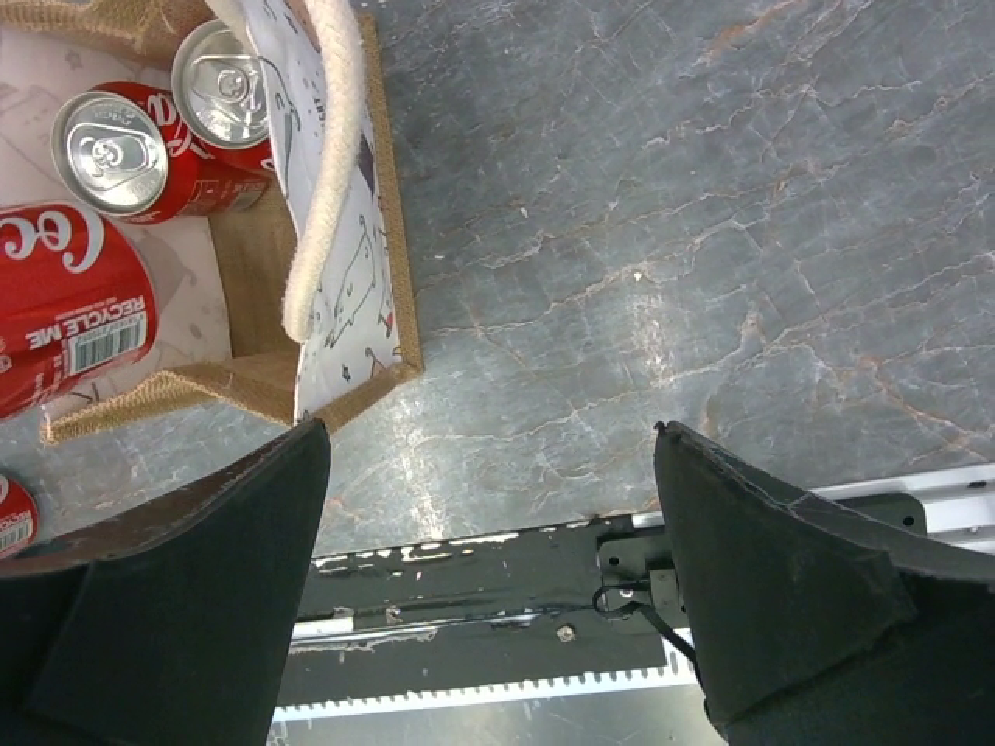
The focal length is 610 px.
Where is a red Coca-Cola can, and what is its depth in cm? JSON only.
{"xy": [78, 299], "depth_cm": 22.8}
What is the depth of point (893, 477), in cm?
37.3
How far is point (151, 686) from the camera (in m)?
0.074
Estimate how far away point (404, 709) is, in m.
0.447
